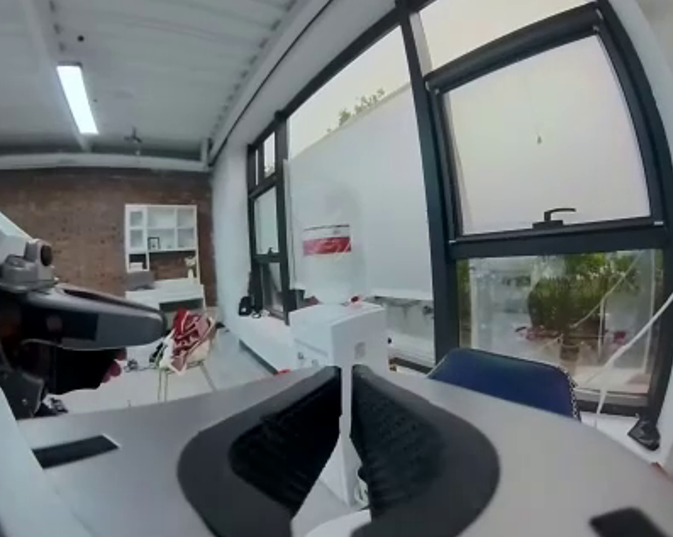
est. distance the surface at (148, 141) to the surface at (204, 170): 3.3 feet
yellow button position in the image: not visible
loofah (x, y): not in frame
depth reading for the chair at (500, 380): 1.6 feet
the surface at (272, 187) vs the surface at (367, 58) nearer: the surface at (367, 58)
